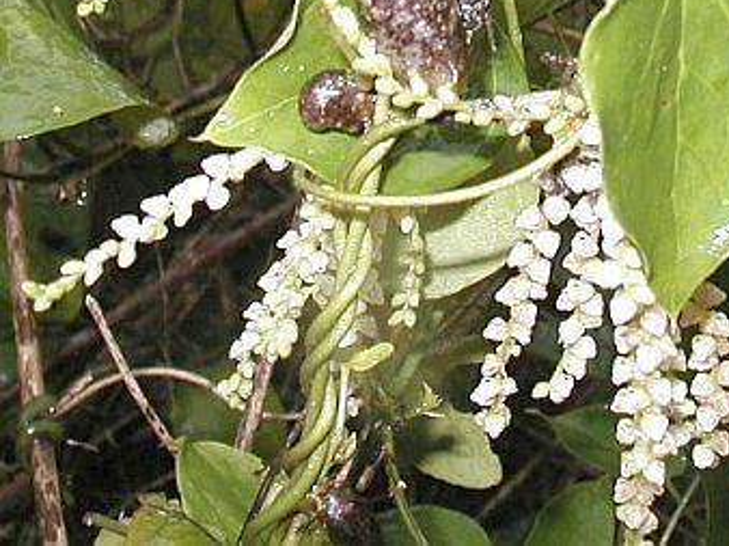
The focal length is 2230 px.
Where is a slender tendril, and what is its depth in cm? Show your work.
Pixel: (449, 195)
Endpoints: (303, 190), (574, 149)
Span in the image = sqrt((574 - 303)^2 + (190 - 149)^2) = 274 px
Physical span: about 4.6 cm
Depth = focal length * physical span / span in the image = 2230 * 4.6 / 274 = 37.4 cm
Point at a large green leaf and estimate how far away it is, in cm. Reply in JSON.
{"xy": [697, 104], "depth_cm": 37.3}
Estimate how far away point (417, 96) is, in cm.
36.0
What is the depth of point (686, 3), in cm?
37.4
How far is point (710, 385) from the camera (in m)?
0.383
